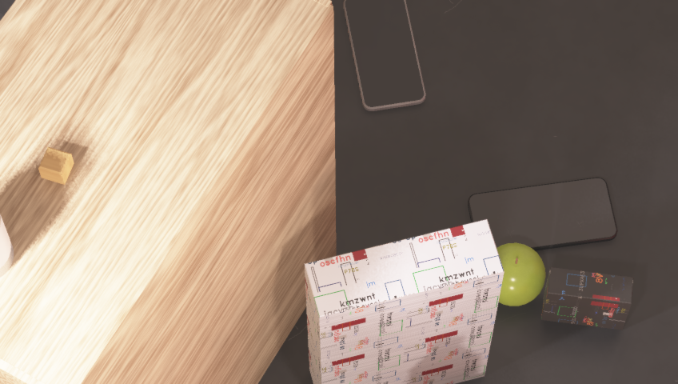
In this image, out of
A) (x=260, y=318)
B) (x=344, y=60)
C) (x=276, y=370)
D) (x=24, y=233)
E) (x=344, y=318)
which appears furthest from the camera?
(x=344, y=60)

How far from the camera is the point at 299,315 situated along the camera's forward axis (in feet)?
6.958

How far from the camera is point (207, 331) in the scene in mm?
1795

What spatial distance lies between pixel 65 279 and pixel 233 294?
289 millimetres

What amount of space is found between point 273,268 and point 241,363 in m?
0.126

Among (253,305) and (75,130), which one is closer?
(75,130)

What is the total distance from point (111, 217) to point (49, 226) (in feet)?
0.165

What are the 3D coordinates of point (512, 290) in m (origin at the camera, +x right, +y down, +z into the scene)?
(0.186, 0.105, 2.082)

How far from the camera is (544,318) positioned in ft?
6.945

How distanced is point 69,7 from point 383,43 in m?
0.664

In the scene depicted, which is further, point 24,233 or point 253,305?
point 253,305

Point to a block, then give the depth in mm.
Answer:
(56, 166), 1576 mm

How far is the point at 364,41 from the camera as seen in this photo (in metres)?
2.265

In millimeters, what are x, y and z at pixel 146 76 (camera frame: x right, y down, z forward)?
(-162, -97, 1635)

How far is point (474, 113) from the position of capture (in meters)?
2.233

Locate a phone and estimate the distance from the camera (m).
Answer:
(548, 214), 2.169 m

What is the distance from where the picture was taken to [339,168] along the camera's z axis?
2.204 metres

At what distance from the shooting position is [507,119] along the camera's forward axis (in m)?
2.230

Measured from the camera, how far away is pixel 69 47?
1647mm
